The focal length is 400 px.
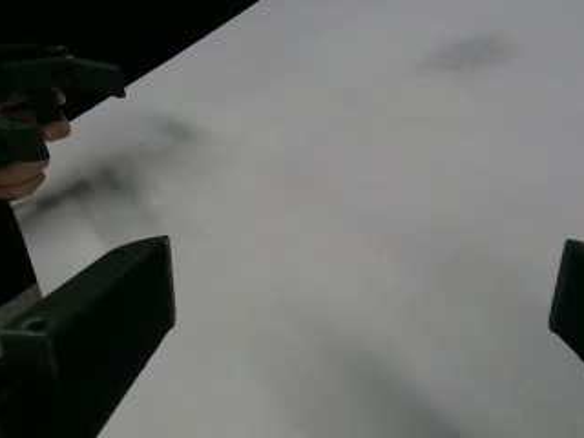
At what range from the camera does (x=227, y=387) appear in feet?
0.622

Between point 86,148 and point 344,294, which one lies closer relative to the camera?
point 344,294

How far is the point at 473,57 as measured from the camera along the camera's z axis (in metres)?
0.289

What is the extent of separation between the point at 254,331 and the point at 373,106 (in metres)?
0.188

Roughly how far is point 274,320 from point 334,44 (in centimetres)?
30.3

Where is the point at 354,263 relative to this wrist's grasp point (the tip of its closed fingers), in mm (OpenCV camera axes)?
(16, 17, 96)

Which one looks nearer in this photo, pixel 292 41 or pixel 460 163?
pixel 460 163

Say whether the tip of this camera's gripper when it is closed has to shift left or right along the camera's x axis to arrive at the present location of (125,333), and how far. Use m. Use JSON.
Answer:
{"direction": "left", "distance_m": 0.048}

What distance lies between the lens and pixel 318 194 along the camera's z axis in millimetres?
255

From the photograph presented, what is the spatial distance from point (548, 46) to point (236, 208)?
24.5cm

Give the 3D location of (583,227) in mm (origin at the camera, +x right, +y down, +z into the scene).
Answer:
(131, 4, 168)

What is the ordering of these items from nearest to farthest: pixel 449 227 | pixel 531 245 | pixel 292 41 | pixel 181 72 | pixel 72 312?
pixel 72 312 < pixel 531 245 < pixel 449 227 < pixel 292 41 < pixel 181 72

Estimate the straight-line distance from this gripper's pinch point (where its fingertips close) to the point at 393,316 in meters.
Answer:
0.082

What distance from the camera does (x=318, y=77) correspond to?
363mm

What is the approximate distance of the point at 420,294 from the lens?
0.180 meters

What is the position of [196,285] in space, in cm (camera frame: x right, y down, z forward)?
(-5.7, 4.0, 24.4)

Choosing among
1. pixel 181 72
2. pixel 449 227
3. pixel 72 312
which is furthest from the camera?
pixel 181 72

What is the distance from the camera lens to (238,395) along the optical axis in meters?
0.185

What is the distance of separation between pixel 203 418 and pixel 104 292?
13.7 centimetres

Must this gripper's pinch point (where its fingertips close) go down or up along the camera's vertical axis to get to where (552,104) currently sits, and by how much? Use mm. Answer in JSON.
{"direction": "up", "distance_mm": 75}

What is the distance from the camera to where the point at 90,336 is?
67 millimetres

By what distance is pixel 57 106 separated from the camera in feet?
1.086

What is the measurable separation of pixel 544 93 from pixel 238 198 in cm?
21.1

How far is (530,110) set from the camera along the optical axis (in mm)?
229

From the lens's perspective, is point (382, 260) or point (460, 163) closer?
point (382, 260)

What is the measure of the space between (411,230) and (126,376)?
0.530 feet

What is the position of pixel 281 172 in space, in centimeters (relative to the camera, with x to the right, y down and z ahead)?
(-0.7, -3.4, 28.7)
